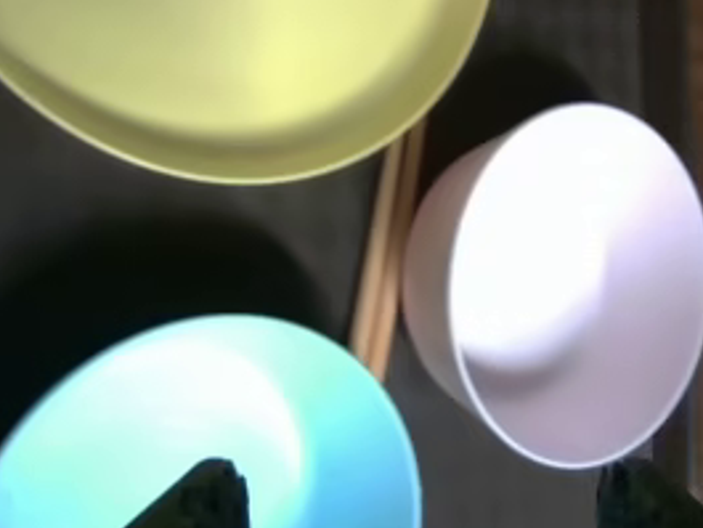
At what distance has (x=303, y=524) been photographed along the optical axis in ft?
0.911

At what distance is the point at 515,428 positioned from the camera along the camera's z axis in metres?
0.298

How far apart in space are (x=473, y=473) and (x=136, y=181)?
0.161 metres

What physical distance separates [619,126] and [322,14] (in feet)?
0.350

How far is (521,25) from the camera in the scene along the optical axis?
32.0cm

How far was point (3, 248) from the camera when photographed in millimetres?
236

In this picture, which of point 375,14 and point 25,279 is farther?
point 375,14

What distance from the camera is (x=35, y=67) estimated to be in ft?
0.762

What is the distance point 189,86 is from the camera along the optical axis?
0.841ft

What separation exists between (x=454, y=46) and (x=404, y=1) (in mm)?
24

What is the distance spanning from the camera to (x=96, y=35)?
0.242m

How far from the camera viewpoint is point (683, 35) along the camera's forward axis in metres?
0.363

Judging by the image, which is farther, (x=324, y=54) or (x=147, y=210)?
(x=324, y=54)

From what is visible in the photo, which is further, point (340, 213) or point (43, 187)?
point (340, 213)

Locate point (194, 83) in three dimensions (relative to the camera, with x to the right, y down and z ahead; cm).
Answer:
(-4.6, -5.4, 25.7)

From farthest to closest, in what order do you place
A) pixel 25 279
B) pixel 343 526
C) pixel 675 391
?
pixel 675 391 > pixel 343 526 > pixel 25 279

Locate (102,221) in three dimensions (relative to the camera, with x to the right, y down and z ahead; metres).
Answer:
(-0.070, -0.012, 0.248)

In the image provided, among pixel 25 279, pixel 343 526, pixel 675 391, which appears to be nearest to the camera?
pixel 25 279

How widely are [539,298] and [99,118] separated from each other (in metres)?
0.177

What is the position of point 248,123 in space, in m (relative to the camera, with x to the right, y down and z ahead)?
(-0.031, -0.043, 0.265)

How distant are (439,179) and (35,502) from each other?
16.0cm

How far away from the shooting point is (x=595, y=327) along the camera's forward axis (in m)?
0.334

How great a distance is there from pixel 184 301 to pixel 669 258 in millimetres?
176
